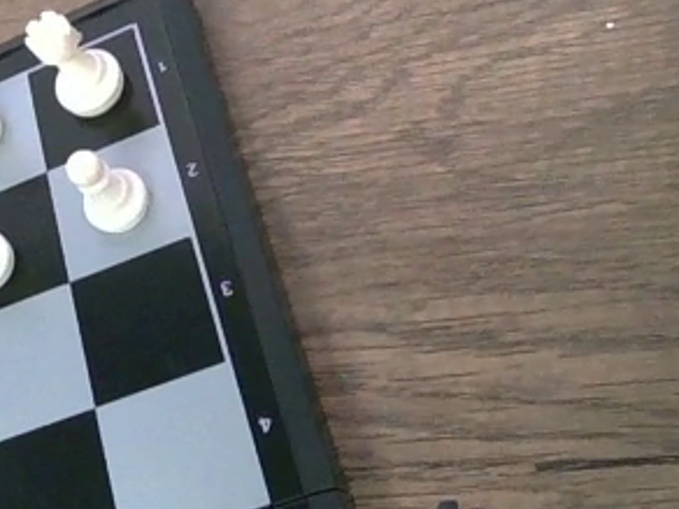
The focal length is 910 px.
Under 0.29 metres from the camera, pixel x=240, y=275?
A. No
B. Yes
B
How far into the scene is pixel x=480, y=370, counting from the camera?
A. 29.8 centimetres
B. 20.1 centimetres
B
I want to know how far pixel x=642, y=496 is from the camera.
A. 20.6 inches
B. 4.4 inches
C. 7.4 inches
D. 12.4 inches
C
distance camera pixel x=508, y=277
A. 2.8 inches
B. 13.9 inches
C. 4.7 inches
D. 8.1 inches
D
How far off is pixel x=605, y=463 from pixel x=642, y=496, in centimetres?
0.9 centimetres
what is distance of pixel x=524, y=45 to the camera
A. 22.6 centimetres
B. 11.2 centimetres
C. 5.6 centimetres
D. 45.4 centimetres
A
